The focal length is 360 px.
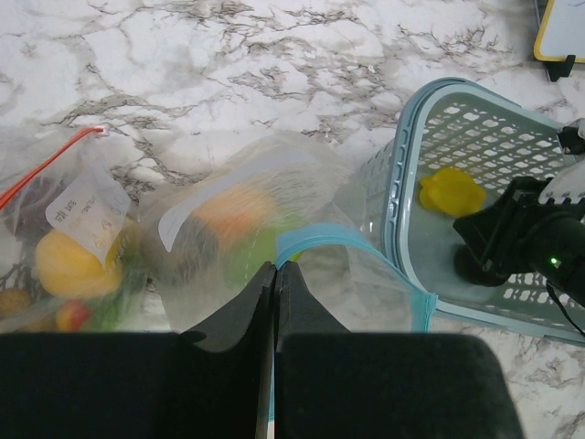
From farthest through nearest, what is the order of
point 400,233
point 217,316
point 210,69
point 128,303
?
point 210,69 > point 128,303 > point 400,233 > point 217,316

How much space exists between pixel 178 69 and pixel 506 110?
34.8 cm

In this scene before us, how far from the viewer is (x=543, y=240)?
1.041 feet

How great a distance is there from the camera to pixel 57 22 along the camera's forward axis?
383 millimetres

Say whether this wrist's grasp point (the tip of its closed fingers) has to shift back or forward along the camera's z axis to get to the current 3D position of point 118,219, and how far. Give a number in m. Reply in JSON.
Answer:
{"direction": "forward", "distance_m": 0.155}

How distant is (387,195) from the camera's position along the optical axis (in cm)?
27.9

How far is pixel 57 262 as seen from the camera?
25.9 cm

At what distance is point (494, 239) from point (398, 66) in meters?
0.273

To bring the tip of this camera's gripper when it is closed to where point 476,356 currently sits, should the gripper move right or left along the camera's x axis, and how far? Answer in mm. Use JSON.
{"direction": "right", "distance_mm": 24}

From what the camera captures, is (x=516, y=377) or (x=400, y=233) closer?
(x=400, y=233)

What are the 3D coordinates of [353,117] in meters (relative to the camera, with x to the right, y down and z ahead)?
(0.074, -0.138, 0.463)

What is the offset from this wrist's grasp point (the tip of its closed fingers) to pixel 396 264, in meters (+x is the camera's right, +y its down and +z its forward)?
(0.082, 0.012, 0.119)

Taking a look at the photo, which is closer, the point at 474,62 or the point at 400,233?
the point at 400,233

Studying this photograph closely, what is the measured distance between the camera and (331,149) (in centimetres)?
45.0

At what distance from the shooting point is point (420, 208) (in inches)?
18.12

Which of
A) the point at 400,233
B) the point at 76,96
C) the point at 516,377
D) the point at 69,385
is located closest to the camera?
the point at 69,385

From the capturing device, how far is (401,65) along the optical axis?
491mm

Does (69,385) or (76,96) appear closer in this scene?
(69,385)

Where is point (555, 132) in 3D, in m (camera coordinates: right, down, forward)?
(0.246, -0.087, 0.336)

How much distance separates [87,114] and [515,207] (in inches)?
17.47

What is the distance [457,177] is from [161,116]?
0.356 m

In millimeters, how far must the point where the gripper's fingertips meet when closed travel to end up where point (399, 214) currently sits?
153

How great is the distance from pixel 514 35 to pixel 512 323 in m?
0.479

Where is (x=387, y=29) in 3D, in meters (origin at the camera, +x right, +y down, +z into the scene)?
(0.126, -0.269, 0.491)

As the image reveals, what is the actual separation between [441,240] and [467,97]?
20.4 cm

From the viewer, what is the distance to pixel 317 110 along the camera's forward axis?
1.481 feet

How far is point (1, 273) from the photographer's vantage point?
10.27 inches
